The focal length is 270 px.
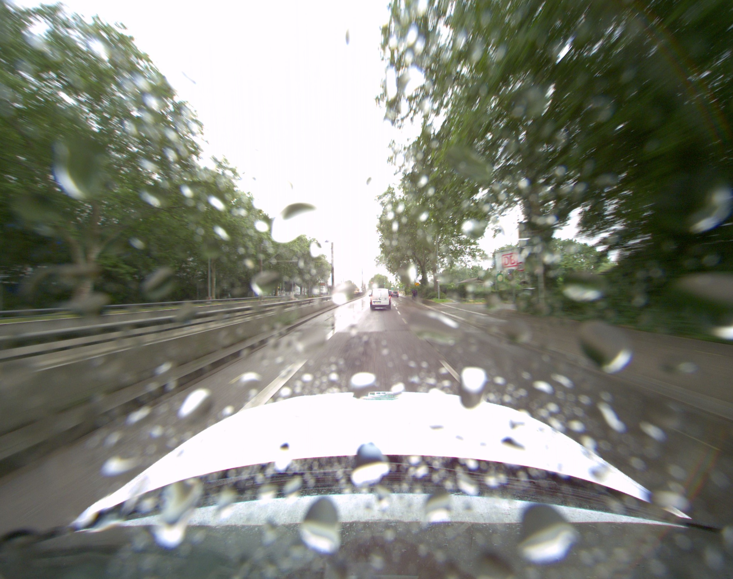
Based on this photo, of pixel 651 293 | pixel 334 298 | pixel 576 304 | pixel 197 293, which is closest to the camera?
pixel 651 293

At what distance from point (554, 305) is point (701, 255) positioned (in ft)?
19.8

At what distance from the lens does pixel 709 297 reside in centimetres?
730

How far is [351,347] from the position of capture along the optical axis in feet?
24.1

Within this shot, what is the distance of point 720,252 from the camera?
23.7ft

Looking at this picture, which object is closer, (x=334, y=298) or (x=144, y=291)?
(x=334, y=298)

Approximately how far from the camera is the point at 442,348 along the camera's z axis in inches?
273

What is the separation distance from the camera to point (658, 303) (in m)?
8.82

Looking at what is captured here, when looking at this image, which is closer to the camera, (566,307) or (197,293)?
(566,307)

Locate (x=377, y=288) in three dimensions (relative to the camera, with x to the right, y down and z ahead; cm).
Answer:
(46, 3, 2213)

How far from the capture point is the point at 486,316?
50.5ft

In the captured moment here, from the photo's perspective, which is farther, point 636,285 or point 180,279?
point 180,279

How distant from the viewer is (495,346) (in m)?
7.58

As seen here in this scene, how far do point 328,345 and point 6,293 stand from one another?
38519mm

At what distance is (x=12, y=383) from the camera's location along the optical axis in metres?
8.76

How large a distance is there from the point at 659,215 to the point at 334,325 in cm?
1125

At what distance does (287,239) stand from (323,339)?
55407mm

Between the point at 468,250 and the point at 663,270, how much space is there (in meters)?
35.6

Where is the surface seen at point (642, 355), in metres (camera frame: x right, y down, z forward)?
(5.70, 1.40, 5.78)

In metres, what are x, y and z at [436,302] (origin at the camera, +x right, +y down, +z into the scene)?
(8.02, 1.73, 33.87)

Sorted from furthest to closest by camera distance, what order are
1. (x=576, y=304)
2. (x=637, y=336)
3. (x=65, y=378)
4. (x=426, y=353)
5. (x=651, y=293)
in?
(x=576, y=304)
(x=651, y=293)
(x=637, y=336)
(x=426, y=353)
(x=65, y=378)

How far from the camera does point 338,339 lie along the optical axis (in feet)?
27.8

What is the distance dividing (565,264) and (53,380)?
161 feet
